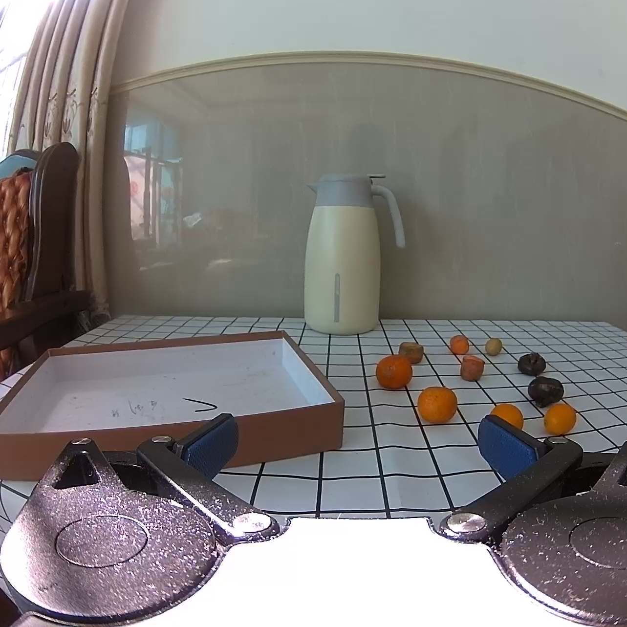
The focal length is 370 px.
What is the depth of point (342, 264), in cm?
58.7
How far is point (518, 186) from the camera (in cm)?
69.8
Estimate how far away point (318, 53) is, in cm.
60.6
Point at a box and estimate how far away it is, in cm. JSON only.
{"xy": [119, 396], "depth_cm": 34.7}
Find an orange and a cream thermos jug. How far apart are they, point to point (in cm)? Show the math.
Orange: at (437, 402), depth ≈ 34.0 cm
Cream thermos jug: at (341, 250), depth ≈ 58.4 cm
Offset in the image plane ≈ 22.2 cm
Depth offset = 58.4 - 34.0 = 24.4 cm
Straight-line distance = √(offset in the image plane² + depth offset²) = √(22.2² + 24.4²) = 33.0 cm
